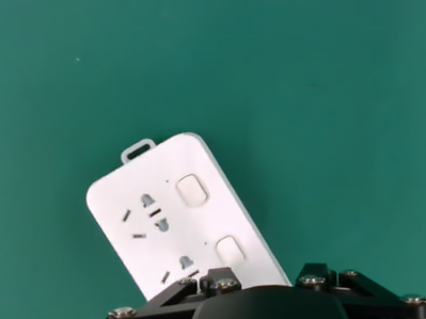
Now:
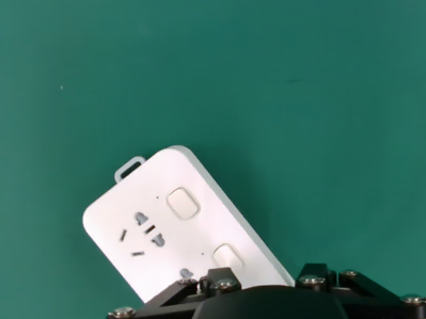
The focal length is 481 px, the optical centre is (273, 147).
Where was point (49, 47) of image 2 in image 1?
[68, 19]
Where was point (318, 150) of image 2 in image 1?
[326, 153]
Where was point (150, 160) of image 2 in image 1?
[161, 145]
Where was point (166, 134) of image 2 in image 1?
[177, 121]
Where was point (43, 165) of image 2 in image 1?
[47, 139]
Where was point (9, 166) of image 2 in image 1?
[11, 136]
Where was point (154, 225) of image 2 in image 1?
[160, 209]
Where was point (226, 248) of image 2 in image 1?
[230, 239]
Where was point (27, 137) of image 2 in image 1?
[34, 107]
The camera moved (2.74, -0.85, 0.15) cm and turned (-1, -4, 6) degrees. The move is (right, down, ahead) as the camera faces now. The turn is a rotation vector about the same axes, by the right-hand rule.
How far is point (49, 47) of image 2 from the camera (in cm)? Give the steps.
Same point in image 1: (68, 19)
Lens distortion: small
Corrected for the turn = (68, 19) rotated by (1, 4, -6) degrees = (94, 34)
Parallax in x = 94 - 49 = 45 px
Pixels from centre = 94 - 273 = -179 px
Depth = (focal length * move right - pixels from centre * move ahead) / parallax = (481 * 2.74 - (-179) * 0.15) / 45 = (1317.94 - (-26.85)) / 45 = 1344.79 / 45 = 29.9 cm
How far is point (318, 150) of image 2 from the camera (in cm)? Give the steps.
Same point in image 1: (326, 153)
Lens distortion: small
Corrected for the turn = (326, 153) rotated by (1, 4, -6) degrees = (360, 137)
Parallax in x = 360 - 318 = 42 px
Pixels from centre = 360 - 273 = 87 px
Depth = (focal length * move right - pixels from centre * move ahead) / parallax = (481 * 2.74 - 87 * 0.15) / 42 = (1317.94 - 13.05) / 42 = 1304.89 / 42 = 31.1 cm
